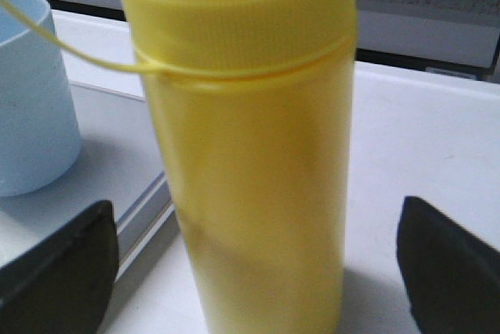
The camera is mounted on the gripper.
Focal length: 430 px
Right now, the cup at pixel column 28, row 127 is 140 millimeters from the gripper tips.
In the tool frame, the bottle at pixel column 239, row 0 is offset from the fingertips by 7 millimeters to the left, 61 millimeters up and 8 millimeters back.
